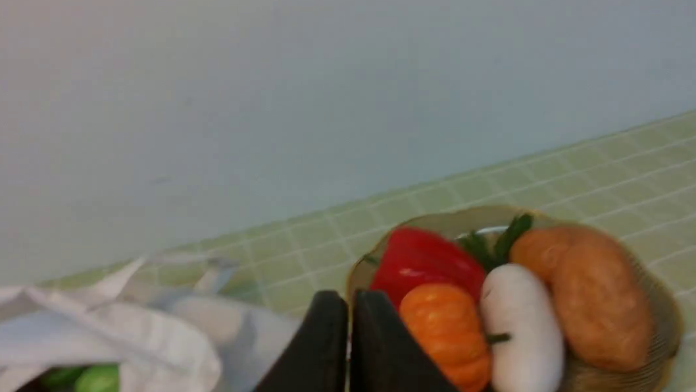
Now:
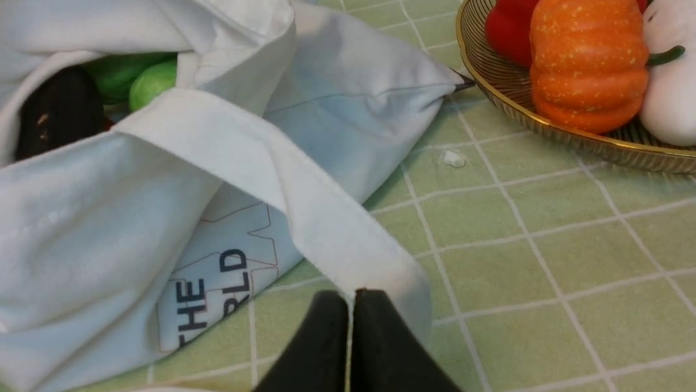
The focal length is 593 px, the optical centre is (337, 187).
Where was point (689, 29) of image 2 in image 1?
[514, 313]
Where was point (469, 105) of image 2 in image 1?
hidden
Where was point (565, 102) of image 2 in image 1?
hidden
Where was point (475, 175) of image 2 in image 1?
out of view
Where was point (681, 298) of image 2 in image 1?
out of view
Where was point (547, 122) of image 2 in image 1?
out of view
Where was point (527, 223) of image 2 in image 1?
out of view
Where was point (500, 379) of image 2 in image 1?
out of view
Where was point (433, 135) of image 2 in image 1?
out of view
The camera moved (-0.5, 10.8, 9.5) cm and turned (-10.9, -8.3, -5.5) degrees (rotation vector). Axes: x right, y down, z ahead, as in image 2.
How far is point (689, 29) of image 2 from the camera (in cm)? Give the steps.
Match in image 1: (514, 313)
Lens distortion: small
Without the rotation = (514, 313) rotated by (10.9, 8.3, 5.5) degrees = (599, 223)
Parallax in y = 223 - 29 = 194 px
Pixels from centre = 223 - 187 = 36 px
Depth = (focal length × move down - pixels from centre × move ahead) / parallax = (593 × 10.8 - 36 × 9.5) / 194 = (6404.4 - 342) / 194 = 6062.4 / 194 = 31.2 cm
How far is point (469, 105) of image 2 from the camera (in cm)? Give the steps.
Match in image 1: hidden, so can't triangulate
Depth by eye ≈ 38.7 cm
